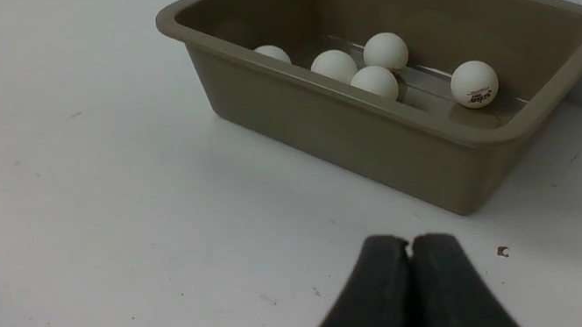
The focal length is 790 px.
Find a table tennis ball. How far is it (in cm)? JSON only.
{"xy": [474, 86], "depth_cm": 66.1}
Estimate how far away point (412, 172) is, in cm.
55.5
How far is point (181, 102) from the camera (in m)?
0.681
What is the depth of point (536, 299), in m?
0.499
